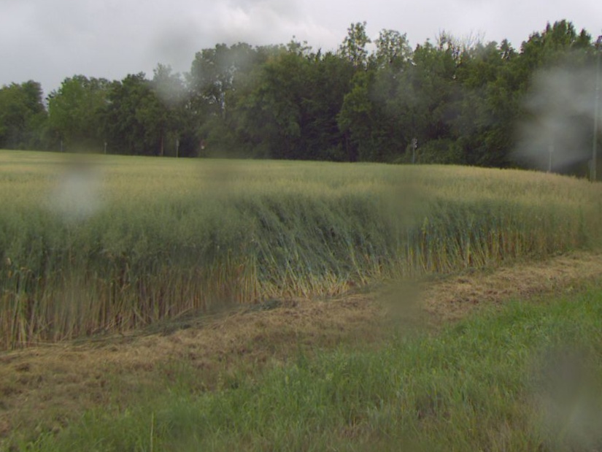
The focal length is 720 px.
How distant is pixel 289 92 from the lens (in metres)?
78.4

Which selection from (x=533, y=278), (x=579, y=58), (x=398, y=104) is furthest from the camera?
(x=398, y=104)

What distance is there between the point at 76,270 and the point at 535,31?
61.8 metres

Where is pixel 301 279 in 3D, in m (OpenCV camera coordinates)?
(0.00, 0.62, 8.92)

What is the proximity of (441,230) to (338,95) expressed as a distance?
67.2 m

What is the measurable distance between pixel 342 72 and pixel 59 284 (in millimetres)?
72489

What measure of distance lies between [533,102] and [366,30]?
78.9ft

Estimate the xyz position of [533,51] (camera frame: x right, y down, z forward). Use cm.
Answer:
(1902, -1384, 6002)

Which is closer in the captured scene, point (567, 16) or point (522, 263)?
point (522, 263)

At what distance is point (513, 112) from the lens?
187 ft

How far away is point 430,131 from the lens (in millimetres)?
70128

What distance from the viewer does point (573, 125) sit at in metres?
53.9

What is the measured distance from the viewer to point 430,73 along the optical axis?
64587mm

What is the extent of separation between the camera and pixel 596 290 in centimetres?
792

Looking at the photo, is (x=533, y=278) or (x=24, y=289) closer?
(x=24, y=289)

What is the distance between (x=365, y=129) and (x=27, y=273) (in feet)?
210

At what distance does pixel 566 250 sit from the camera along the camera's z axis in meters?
12.2

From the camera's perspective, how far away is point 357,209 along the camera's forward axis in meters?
11.3

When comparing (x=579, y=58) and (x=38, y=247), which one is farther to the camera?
(x=579, y=58)

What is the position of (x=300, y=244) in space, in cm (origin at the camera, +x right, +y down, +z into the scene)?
(-2, 23, 983)

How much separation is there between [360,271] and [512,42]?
60.0m

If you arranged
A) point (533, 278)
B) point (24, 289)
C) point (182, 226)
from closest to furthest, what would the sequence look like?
point (24, 289) → point (182, 226) → point (533, 278)

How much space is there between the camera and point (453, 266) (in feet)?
33.4
